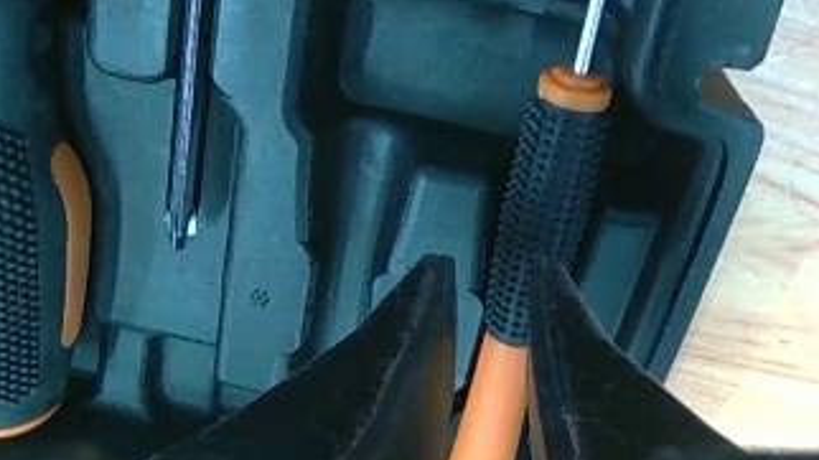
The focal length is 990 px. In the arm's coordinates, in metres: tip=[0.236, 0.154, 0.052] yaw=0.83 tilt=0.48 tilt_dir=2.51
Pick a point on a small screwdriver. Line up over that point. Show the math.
Small screwdriver: at (545, 186)
Going straight down, the gripper lands at: (496, 246)
Error right in the image ≈ 0.008 m
Error up in the image ≈ 0.011 m
Image right, in the arm's axes = (cos(yaw), sin(yaw)) = (cos(0.83), sin(0.83)) = (0.675, 0.738)
Image up, in the arm's axes = (-sin(yaw), cos(yaw)) = (-0.738, 0.675)
Move = error right × image right + error up × image up = 0.008 × (0.675, 0.738) + 0.011 × (-0.738, 0.675) = (-0.003, 0.013) m
Target = tip + move = (0.236, 0.154) + (-0.003, 0.013) = (0.233, 0.167) m
Length of the move = √((-0.003)² + 0.013²) = 0.013 m
Lined up to begin with (within 0.02 m)? 0.013 < 0.02, so yes
